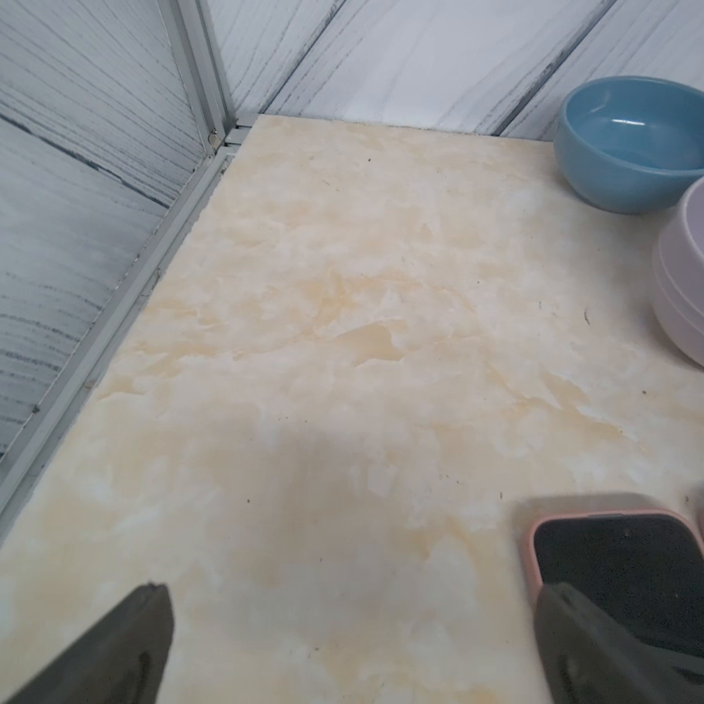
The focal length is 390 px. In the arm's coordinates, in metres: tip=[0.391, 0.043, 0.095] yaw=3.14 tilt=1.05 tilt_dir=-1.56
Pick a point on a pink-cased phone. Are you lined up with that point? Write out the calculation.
Pink-cased phone: at (532, 570)
Spot straight below the gripper: (342, 615)
Gap right in the picture ~ 0.080 m
Gap up in the picture ~ 0.014 m
Picture right, in the arm's axes = (cos(yaw), sin(yaw)) = (cos(3.14), sin(3.14)) = (-1.000, 0.002)
Picture up, in the arm's axes = (-sin(yaw), cos(yaw)) = (-0.002, -1.000)
Move = gap right * picture right + gap up * picture up = 0.080 * (-1.000, 0.002) + 0.014 * (-0.002, -1.000) = (-0.080, -0.014) m
Goal = tip + move = (0.391, 0.043) + (-0.080, -0.014) = (0.311, 0.029) m
Length of the move = sqrt((-0.080)**2 + (-0.014)**2) = 0.081 m
Lined up (within 0.02 m)? 0.081 >= 0.02, so no
